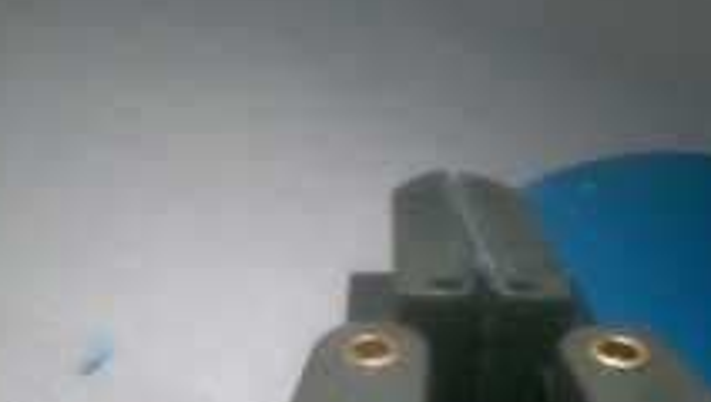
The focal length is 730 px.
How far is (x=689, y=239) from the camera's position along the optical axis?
0.547 ft

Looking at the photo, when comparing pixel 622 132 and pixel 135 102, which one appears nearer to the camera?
pixel 622 132

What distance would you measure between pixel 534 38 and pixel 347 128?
8.6 centimetres

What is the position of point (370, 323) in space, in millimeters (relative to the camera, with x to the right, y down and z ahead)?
(2, 13, 78)

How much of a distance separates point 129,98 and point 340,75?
7.7cm

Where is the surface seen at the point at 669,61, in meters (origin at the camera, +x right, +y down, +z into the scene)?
(0.115, -0.051, 0.260)

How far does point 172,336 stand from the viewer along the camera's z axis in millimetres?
191

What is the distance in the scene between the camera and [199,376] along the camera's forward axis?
18.2 cm

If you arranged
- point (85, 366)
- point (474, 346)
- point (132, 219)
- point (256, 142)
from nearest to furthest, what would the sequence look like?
point (474, 346) → point (85, 366) → point (132, 219) → point (256, 142)

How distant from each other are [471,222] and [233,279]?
120 millimetres

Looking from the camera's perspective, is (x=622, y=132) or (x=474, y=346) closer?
(x=474, y=346)

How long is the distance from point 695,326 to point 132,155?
0.179 m

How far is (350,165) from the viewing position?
23.3 centimetres

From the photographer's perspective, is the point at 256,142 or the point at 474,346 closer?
the point at 474,346

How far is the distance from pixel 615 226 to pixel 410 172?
0.243 ft

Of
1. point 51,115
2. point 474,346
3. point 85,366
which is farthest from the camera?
point 51,115

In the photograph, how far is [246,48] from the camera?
0.943 ft

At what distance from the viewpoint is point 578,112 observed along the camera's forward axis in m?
0.243

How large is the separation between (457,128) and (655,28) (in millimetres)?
98

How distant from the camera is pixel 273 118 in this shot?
0.254 meters

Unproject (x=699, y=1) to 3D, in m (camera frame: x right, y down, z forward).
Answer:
(0.140, -0.081, 0.289)

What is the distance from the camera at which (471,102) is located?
0.252 metres

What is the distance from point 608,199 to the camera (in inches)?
7.03
